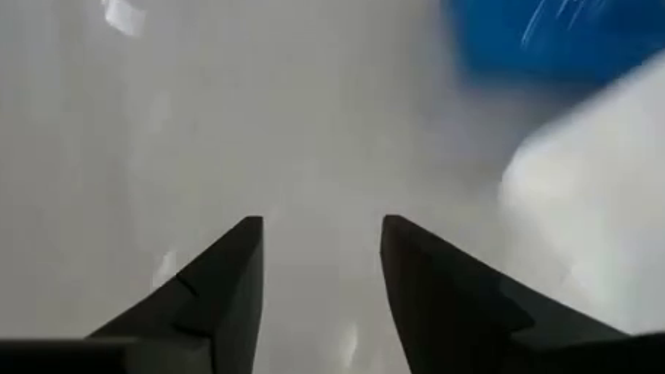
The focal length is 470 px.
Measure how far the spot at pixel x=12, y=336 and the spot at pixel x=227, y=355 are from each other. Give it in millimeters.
246

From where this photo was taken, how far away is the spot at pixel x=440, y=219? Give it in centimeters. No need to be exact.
31

